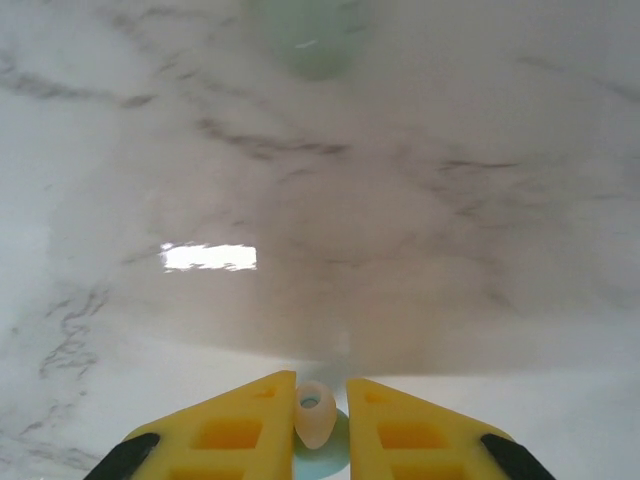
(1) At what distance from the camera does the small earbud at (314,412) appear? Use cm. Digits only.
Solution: 8.9
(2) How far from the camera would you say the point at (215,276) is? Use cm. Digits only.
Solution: 9.4
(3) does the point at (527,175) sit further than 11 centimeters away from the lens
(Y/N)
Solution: N.
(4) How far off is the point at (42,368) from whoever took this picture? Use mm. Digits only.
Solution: 116
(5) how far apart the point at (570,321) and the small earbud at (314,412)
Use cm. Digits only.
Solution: 6.1
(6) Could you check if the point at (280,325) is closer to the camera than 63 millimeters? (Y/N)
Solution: N.
